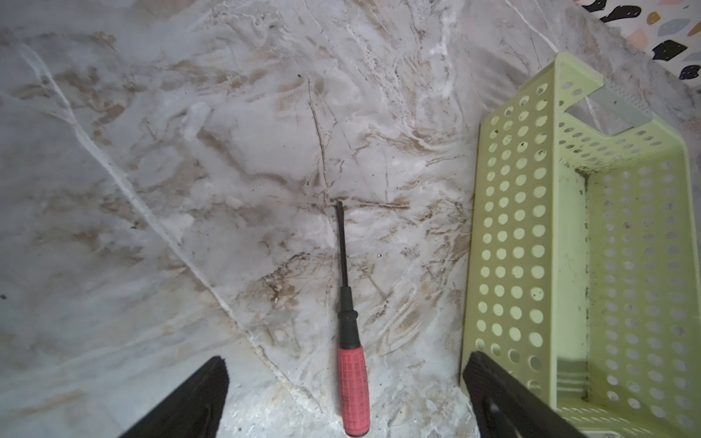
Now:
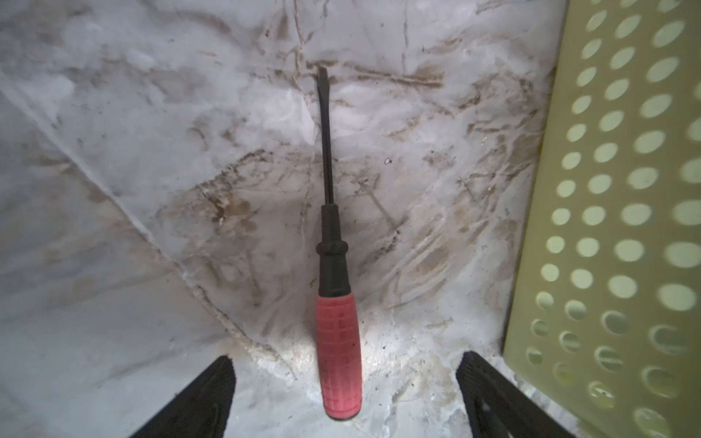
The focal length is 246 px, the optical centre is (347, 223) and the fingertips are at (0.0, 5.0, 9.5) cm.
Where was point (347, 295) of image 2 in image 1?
[358, 346]
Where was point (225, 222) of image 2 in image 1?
[278, 300]
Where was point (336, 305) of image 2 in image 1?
[352, 353]
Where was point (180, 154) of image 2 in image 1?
[253, 258]
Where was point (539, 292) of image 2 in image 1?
[477, 339]
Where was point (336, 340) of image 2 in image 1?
[354, 377]
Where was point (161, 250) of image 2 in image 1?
[237, 322]
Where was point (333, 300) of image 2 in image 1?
[350, 349]
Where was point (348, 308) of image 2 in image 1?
[359, 355]
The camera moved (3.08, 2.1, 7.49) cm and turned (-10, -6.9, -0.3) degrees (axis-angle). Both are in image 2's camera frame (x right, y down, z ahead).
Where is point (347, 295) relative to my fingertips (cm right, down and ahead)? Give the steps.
In image 1: (358, 346)
Lens distortion: small
Corrected for the turn = (358, 346) rotated by (10, 6.9, 0.3) degrees = (386, 297)
Disparity in x = 386 - 347 = 39 px
Pixels from centre = 386 - 347 = 39 px
Depth = (focal length * move right - pixels from centre * move ahead) / disparity = (246 * 3.08 - 39 * 7.49) / 39 = (757.68 - 292.11) / 39 = 465.57 / 39 = 11.9 cm
Right of the camera: about 0.0 cm
Down from the camera: about 3.2 cm
From the fingertips = (right, down, depth) - fingertips = (0.0, 3.2, 11.9) - (0.0, 5.0, 9.5) = (0.0, -1.8, 2.4) cm
Between the fingers? no
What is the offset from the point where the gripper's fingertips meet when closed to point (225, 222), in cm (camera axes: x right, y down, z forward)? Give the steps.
In image 1: (278, 300)
Lens distortion: small
Corrected for the turn = (278, 300) rotated by (10, 6.9, 0.3) degrees = (311, 253)
Disparity in x = 311 - 225 = 86 px
Pixels from centre = 311 - 347 = -36 px
Depth = (focal length * move right - pixels from centre * move ahead) / disparity = (246 * 3.08 - (-36) * 7.49) / 86 = (757.68 - (-269.64)) / 86 = 1027.32 / 86 = 11.9 cm
Right of the camera = (x - centre x) * depth / focal length = (225 - 347) * 11.9 / 246 = -5.9 cm
Down from the camera = (y - centre y) * depth / focal length = (222 - 223) * 11.9 / 246 = 0.0 cm
From the fingertips = (right, down, depth) - fingertips = (-5.9, 0.0, 11.9) - (0.0, 5.0, 9.5) = (-5.9, -5.0, 2.4) cm
Between the fingers? no
